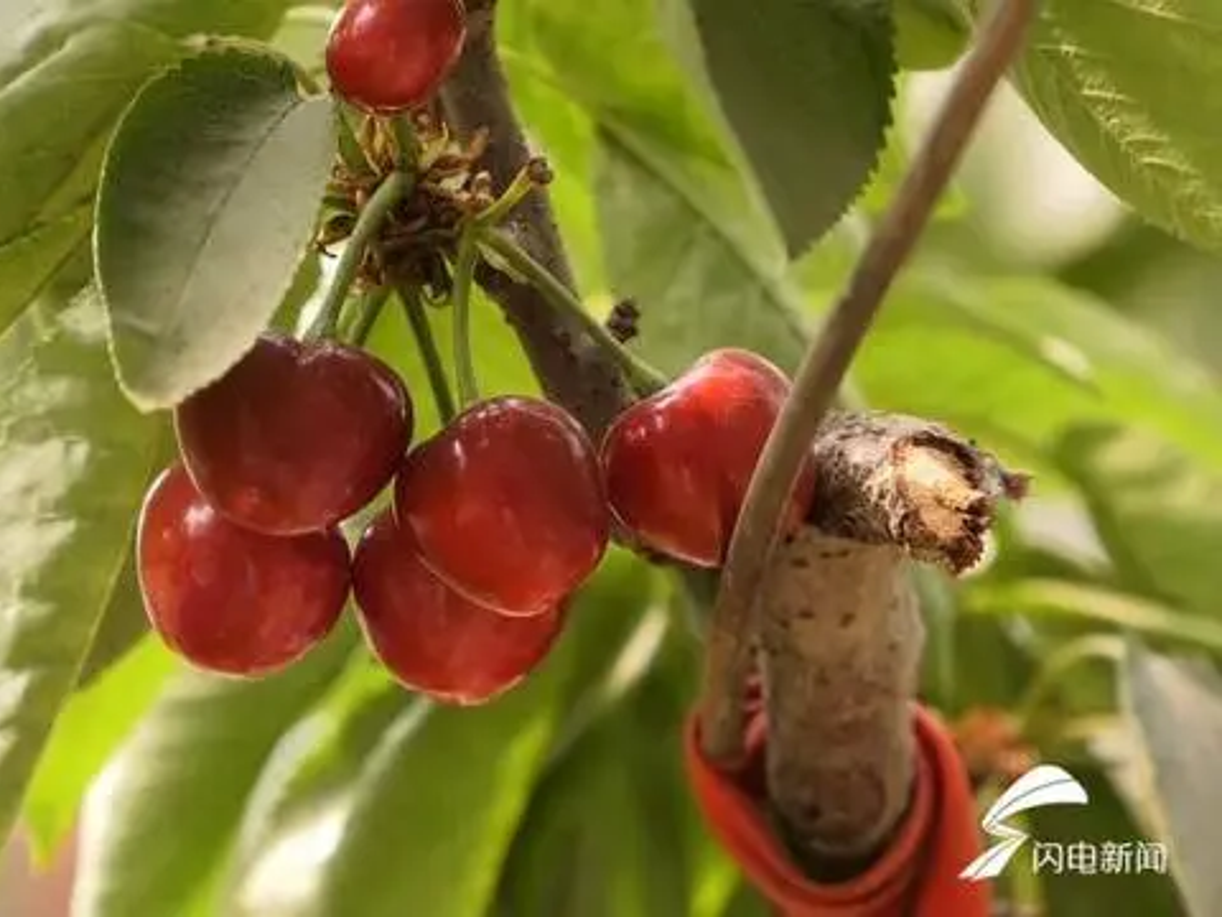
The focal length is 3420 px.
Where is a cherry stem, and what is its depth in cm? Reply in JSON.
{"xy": [574, 312], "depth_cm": 39.5}
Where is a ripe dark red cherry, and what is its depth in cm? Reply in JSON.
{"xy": [296, 434], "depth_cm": 35.4}
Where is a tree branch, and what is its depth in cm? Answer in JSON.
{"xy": [861, 627], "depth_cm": 40.4}
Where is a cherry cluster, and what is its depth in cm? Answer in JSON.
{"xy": [439, 520], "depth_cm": 36.3}
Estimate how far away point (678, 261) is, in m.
0.467
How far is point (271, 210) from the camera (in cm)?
35.0
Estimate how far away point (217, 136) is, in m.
0.364
